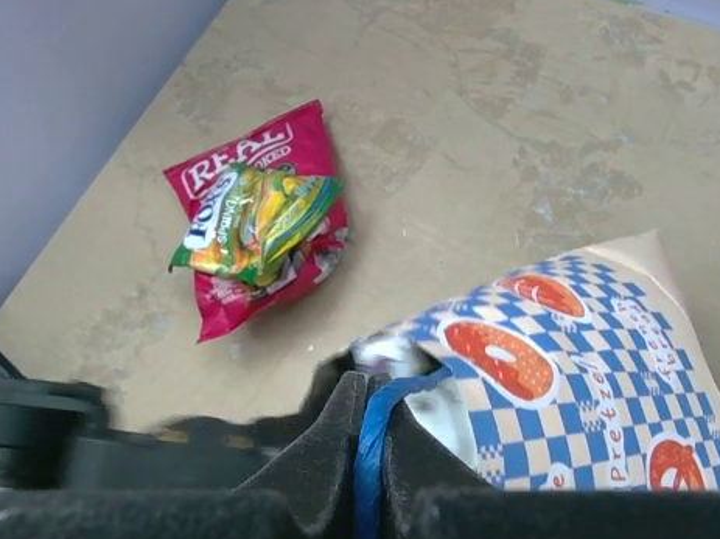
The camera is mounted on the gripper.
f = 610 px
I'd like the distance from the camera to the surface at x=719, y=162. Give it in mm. 552 mm
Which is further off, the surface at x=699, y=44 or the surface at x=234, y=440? the surface at x=699, y=44
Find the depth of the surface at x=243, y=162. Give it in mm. 672 mm
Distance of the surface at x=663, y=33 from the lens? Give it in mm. 619 mm
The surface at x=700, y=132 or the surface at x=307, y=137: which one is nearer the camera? the surface at x=700, y=132
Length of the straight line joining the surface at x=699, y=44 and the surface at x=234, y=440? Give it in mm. 613 mm
